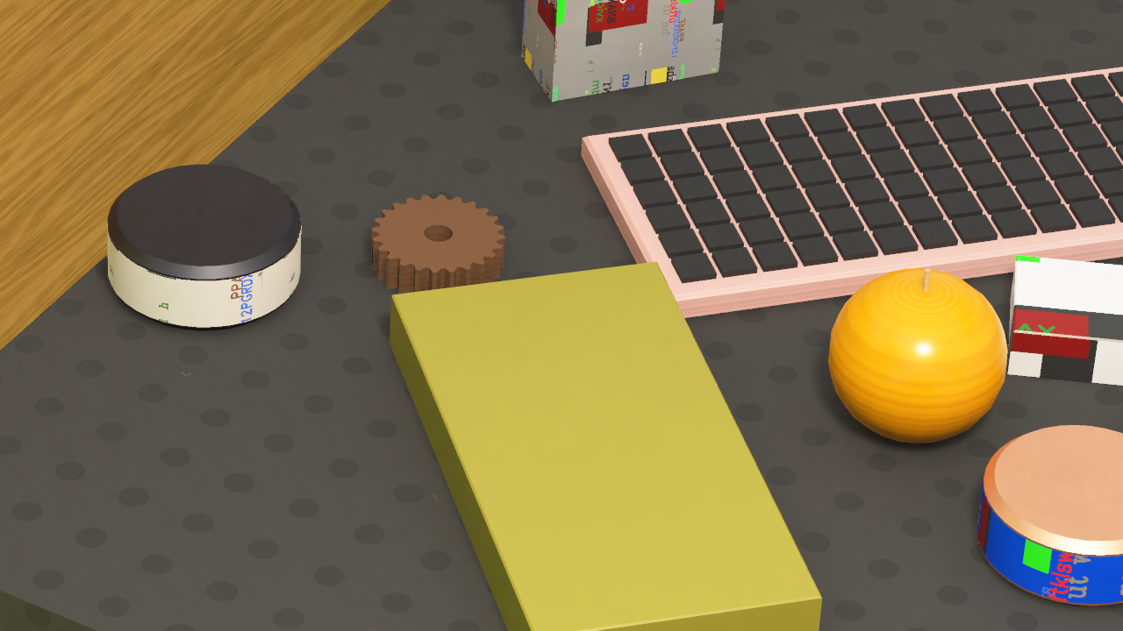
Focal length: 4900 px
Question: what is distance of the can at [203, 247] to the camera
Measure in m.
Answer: 2.13

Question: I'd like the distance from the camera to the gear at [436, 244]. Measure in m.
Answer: 2.17

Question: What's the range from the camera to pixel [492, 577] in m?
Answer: 2.01

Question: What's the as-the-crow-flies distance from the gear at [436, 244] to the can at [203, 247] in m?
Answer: 0.11

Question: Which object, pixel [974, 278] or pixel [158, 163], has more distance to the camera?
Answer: pixel [158, 163]

